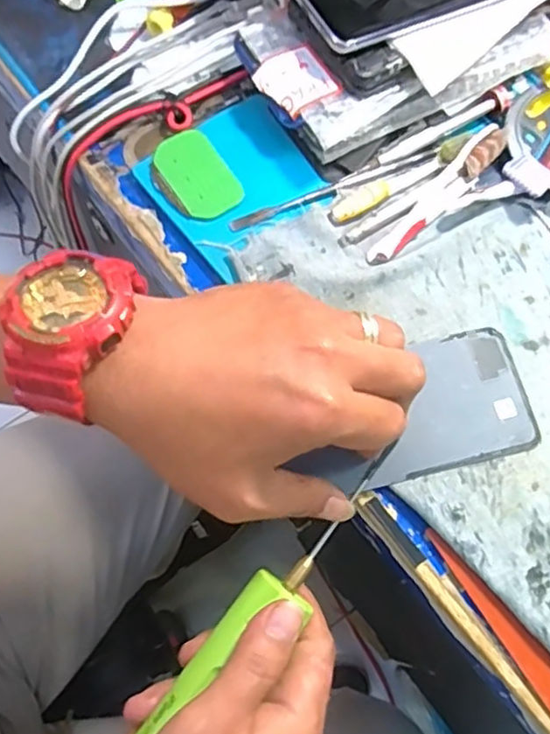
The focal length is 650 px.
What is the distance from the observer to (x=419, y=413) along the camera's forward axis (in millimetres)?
338

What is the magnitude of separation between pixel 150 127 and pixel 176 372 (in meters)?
0.209

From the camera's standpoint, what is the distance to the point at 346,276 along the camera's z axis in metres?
0.361

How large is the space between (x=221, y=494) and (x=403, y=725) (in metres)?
0.377

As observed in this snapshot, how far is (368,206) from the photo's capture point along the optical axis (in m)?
0.381

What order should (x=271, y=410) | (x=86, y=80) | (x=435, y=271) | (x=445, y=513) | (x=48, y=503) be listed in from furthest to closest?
(x=48, y=503) > (x=86, y=80) > (x=435, y=271) > (x=445, y=513) > (x=271, y=410)

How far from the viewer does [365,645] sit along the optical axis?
0.898 m

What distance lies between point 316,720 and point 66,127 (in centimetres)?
35.6

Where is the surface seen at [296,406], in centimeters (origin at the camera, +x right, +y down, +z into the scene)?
(0.9, 1.6, 25.7)

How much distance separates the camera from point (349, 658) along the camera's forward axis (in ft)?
3.423

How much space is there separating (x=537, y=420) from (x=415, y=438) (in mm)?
67

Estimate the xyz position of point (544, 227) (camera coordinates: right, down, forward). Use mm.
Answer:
(160, -82, 382)

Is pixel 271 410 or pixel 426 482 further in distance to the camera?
pixel 426 482

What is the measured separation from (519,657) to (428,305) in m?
0.188

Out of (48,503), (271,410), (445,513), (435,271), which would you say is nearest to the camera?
(271,410)

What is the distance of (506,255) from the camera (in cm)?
37.6

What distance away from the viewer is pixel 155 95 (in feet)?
1.320

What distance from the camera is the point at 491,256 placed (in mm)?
375

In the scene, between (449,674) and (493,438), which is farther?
(449,674)

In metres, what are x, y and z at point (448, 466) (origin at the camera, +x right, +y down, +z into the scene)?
(0.089, 0.052, 0.327)

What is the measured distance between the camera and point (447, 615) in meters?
0.314

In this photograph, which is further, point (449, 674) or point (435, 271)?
point (449, 674)

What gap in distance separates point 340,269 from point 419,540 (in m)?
0.153
